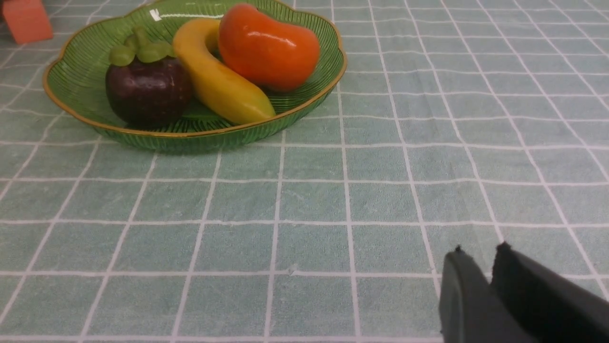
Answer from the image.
Pick the farther one: the spot at (374, 296) or the plate near (76, 81).
the plate near (76, 81)
How do the spot at (262, 27) and the spot at (442, 46) compare, which is closer to the camera?
the spot at (262, 27)
Estimate how far the spot at (442, 46) lies from the plate near (76, 81) in the physical scene. Use centimetres.
36.4 cm
distance camera the spot at (222, 308)
Use centimetres.
23.8 cm
At what distance from the camera does the spot at (489, 230) appear in centimetres?
28.1 cm
